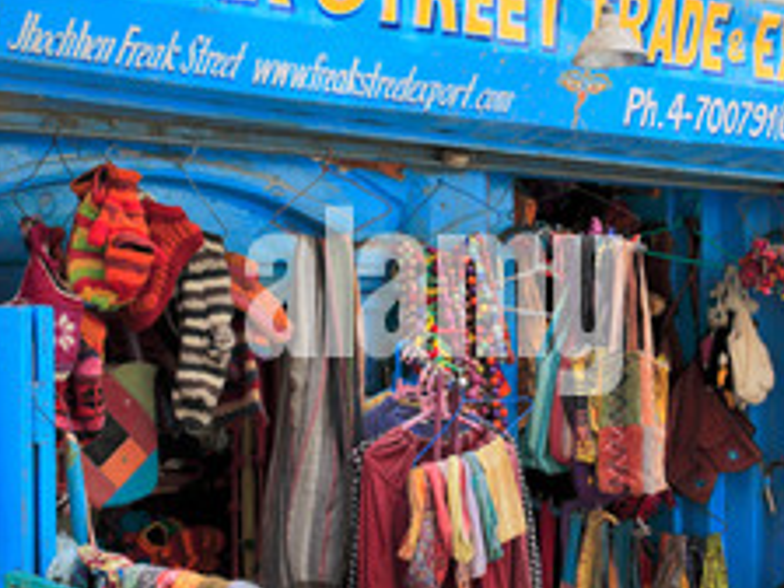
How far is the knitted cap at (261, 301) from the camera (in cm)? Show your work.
Endpoints: (240, 253), (271, 358)
True span: about 39.6 cm
Apparent span = sqrt((271 - 240)^2 + (358 - 253)^2) = 109 px
Focal length: about 1360 px
Depth = focal length * true span / apparent span = 1360 * 39.6 / 109 = 494.1 cm
